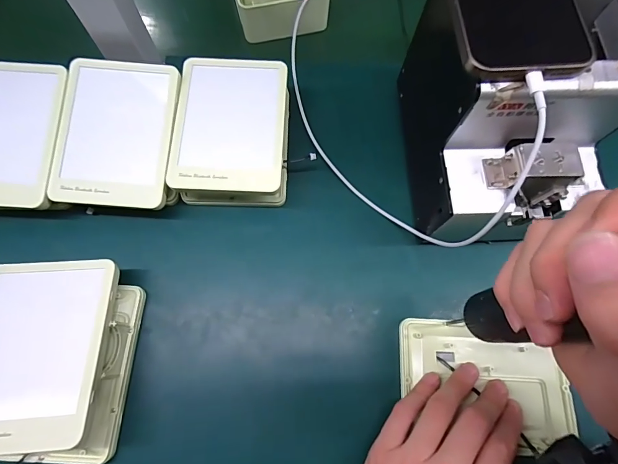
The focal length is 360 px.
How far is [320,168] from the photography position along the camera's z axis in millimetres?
360

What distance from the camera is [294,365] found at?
30.7 cm

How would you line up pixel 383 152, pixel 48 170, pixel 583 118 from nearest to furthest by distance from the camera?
pixel 583 118 < pixel 48 170 < pixel 383 152

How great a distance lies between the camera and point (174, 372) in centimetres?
29.4

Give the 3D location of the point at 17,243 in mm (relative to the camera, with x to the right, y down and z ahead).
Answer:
(-281, 11, 346)

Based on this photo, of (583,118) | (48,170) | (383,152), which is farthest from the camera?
(383,152)

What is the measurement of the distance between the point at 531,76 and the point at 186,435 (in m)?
0.346

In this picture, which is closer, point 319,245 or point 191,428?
point 191,428

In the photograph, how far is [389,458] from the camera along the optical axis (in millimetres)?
251

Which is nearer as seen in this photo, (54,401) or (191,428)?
(191,428)

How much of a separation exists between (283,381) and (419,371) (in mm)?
112

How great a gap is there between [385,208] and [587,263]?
0.768 ft

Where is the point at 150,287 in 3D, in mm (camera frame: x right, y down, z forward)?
(-143, 50, 325)

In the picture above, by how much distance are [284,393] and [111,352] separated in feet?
0.466

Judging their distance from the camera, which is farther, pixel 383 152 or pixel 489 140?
pixel 383 152

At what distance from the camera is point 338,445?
0.941ft

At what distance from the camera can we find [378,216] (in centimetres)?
34.5

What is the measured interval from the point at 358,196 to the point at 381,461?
0.220 meters

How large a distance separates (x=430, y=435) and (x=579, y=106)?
272 mm

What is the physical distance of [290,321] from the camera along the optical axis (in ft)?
1.038

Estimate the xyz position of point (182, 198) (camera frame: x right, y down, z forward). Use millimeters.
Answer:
(-121, -32, 342)

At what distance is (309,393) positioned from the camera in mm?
301

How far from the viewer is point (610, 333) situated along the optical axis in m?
0.108
